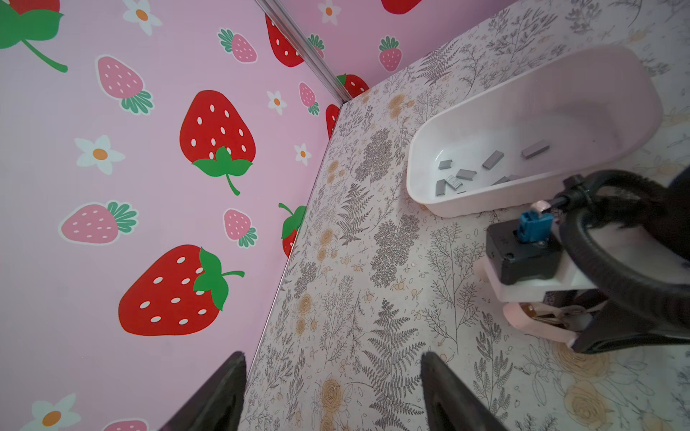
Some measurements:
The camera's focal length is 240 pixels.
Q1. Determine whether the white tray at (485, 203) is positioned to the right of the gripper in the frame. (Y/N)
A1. Y

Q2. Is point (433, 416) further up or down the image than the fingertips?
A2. down

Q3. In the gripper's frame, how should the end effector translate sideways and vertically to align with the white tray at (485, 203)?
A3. right 0.202 meters and down 0.031 meters

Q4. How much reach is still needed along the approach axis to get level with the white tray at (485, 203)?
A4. 0.231 meters

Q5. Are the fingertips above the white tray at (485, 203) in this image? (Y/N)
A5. N

